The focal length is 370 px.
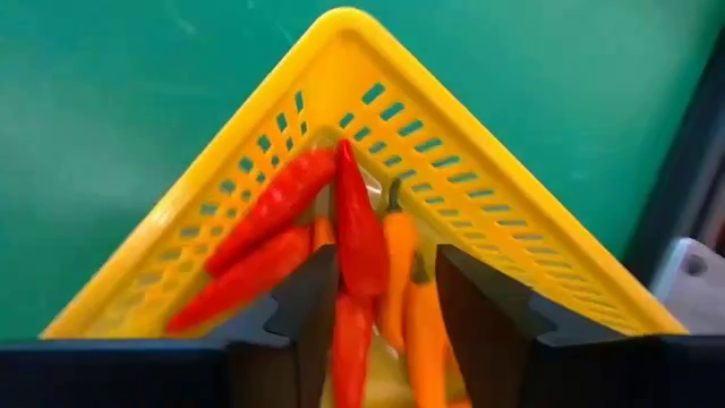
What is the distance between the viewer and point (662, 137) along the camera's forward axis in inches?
6.90

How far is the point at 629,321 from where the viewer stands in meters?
0.113

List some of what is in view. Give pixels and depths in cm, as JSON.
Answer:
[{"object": "yellow basket", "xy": [340, 68], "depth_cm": 9.4}]

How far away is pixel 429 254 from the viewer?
0.457ft

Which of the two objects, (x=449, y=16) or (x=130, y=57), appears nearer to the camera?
(x=130, y=57)

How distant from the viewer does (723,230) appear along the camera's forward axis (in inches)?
6.66

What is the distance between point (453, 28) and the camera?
5.89 inches

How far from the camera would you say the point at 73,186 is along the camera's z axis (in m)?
0.122

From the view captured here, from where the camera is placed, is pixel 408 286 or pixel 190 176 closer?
pixel 190 176

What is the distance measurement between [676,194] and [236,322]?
0.197 m

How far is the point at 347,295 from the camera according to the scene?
12.1 centimetres

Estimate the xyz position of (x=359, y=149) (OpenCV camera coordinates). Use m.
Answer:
(0.000, -0.018, 0.127)

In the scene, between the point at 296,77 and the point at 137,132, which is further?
the point at 137,132

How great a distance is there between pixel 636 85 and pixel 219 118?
0.609ft

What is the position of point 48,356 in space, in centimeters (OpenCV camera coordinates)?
(-2.9, 1.4, 3.4)

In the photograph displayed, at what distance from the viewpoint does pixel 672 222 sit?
162 mm

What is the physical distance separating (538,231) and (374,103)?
60 millimetres
